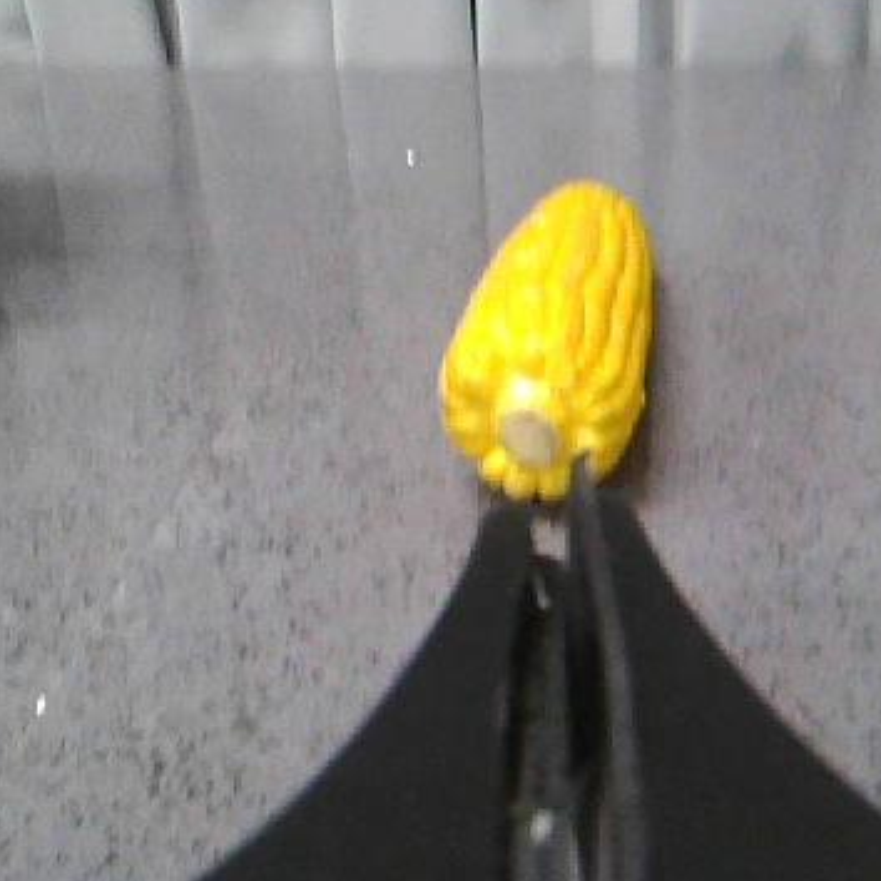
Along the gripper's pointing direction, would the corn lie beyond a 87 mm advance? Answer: yep
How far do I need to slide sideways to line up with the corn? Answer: 3 mm left
